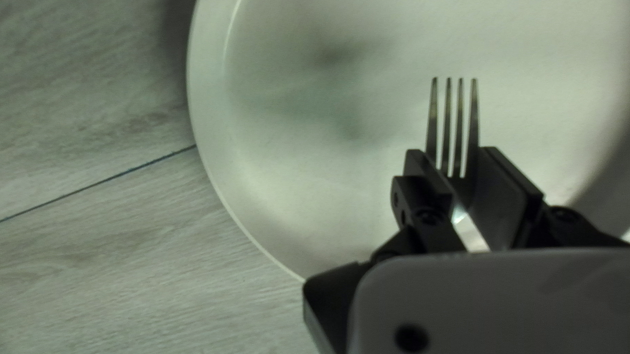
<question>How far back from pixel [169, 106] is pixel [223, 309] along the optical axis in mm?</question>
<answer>35 mm, approximately.</answer>
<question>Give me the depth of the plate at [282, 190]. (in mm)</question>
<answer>Estimated at 218 mm.</answer>
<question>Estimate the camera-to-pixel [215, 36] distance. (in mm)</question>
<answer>The camera is 187 mm from pixel [215, 36].</answer>
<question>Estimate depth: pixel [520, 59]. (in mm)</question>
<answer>Its depth is about 188 mm.</answer>
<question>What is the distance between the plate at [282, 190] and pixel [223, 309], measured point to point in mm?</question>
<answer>Estimated: 100 mm.</answer>
